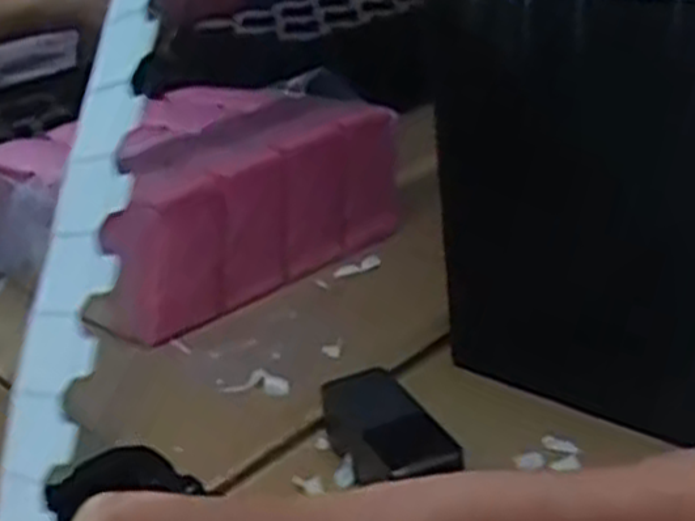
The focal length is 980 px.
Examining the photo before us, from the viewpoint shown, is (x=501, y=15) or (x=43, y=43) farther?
(x=43, y=43)

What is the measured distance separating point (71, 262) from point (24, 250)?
2.491ft

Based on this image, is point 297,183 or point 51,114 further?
point 51,114

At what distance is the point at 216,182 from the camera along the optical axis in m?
0.877

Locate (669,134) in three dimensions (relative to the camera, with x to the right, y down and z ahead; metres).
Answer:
(0.232, -0.091, 0.710)

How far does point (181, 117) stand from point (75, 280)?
88.1cm

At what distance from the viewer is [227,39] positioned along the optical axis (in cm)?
144.4

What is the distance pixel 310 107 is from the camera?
1.133 metres

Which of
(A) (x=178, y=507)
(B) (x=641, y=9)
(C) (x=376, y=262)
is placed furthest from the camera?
(C) (x=376, y=262)

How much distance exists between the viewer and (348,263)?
0.981 meters

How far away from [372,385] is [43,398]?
503mm

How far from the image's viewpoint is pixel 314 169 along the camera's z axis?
94.4cm

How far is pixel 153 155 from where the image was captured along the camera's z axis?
930 millimetres

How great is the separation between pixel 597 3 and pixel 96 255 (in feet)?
1.564

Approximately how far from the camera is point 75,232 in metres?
0.249

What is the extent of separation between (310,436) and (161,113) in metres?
0.513

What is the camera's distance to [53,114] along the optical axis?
4.122 feet

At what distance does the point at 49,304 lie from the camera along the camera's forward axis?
0.249m

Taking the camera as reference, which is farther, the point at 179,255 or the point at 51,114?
the point at 51,114

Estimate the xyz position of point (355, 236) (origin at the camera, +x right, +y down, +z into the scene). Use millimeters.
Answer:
(8, -25, 1008)

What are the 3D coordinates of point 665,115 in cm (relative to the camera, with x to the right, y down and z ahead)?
(22.2, -10.1, 69.0)

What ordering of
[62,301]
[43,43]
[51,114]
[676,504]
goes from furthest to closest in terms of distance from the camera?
[43,43] → [51,114] → [676,504] → [62,301]

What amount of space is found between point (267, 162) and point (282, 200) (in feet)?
0.156
